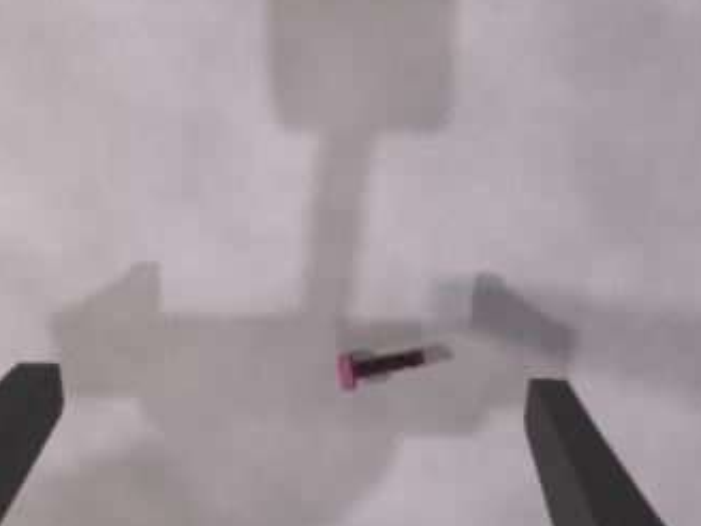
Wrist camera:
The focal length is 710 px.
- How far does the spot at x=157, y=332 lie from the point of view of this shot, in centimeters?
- About 22.9 centimeters.
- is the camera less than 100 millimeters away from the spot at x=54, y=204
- Nope.
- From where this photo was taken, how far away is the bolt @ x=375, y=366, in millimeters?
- About 224 millimeters.
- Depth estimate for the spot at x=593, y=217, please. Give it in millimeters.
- About 212 millimeters.
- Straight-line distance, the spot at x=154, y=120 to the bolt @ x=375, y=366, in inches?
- About 3.9 inches.
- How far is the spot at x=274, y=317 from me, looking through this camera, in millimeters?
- About 226 millimeters.
